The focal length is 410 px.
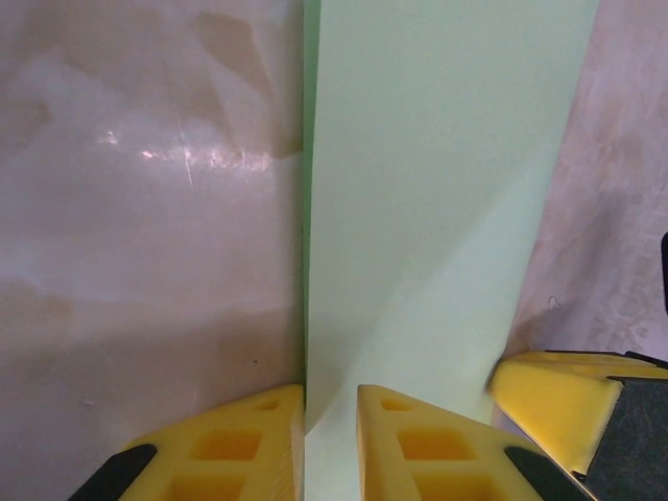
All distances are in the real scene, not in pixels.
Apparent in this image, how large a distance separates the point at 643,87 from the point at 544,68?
0.324ft

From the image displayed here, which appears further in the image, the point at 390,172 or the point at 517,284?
the point at 517,284

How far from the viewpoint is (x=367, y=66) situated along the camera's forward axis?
0.254ft

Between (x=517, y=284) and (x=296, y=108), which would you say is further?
(x=517, y=284)

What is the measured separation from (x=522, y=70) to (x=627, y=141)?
0.112 meters

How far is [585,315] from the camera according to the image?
0.725 feet

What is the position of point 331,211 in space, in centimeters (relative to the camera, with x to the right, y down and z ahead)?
(0.1, -0.8, 8.2)

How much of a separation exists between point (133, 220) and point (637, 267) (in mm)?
314

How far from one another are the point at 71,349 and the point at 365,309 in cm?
6.0

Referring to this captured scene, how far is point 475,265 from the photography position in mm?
127

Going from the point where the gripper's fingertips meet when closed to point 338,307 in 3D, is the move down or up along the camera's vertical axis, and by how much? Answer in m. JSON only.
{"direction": "up", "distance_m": 0.022}

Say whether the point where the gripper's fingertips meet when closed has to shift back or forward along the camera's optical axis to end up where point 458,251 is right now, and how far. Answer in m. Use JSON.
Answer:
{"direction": "forward", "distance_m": 0.025}

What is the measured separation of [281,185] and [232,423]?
43 mm

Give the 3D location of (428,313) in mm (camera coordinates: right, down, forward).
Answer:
(29, 17, 117)

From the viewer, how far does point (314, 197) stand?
0.078 m

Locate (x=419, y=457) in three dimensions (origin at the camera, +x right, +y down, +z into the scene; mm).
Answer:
(16, 36, 72)

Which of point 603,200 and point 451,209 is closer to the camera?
point 451,209

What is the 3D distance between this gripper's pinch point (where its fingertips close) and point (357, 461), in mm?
32

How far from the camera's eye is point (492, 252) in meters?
0.132

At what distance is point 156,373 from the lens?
0.070 metres

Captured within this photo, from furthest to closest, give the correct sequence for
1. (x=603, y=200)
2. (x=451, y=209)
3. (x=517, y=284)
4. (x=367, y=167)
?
(x=603, y=200), (x=517, y=284), (x=451, y=209), (x=367, y=167)

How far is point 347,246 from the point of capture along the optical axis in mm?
87

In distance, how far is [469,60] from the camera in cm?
9.6

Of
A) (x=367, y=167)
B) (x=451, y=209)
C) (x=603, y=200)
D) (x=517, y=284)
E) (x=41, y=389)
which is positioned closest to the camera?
(x=41, y=389)

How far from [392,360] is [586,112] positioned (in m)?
0.118

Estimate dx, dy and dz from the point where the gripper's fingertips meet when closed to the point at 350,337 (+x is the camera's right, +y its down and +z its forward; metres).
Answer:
(0.005, -0.015, 0.003)

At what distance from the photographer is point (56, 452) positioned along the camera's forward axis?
0.063 m
